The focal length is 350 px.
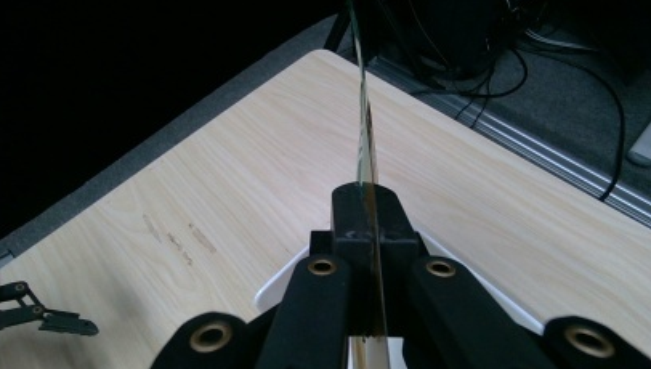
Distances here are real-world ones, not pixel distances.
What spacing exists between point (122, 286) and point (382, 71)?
1286 mm

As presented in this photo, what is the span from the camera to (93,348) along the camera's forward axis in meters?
0.330

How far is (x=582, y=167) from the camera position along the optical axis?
3.601ft

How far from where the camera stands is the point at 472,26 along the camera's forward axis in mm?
1170

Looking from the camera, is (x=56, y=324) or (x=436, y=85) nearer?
(x=56, y=324)

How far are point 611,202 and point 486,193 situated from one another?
932 mm

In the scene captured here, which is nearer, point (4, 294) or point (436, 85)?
point (4, 294)

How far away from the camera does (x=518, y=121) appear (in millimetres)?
1224

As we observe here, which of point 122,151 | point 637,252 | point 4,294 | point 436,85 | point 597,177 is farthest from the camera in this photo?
point 436,85

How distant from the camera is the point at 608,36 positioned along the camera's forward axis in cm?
124.2

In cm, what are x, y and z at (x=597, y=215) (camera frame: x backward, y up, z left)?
(-34.2, -3.1, -26.9)

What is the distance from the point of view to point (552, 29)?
1422 mm

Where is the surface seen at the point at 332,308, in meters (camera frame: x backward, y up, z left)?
(-0.059, -0.021, -0.001)

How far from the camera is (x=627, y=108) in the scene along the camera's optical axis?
1.198 m

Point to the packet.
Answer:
(364, 129)

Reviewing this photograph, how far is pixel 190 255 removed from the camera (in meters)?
0.369

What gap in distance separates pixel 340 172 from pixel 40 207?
115.4cm

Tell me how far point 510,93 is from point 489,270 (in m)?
1.184
